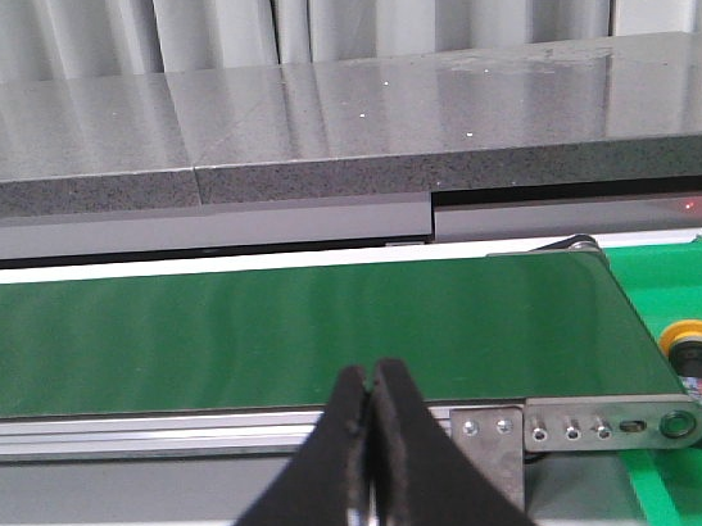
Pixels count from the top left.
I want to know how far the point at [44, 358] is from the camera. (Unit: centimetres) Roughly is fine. 37 cm.
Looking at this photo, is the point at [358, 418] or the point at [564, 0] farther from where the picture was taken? The point at [564, 0].
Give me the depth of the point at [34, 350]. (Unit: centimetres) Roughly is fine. 38 cm.
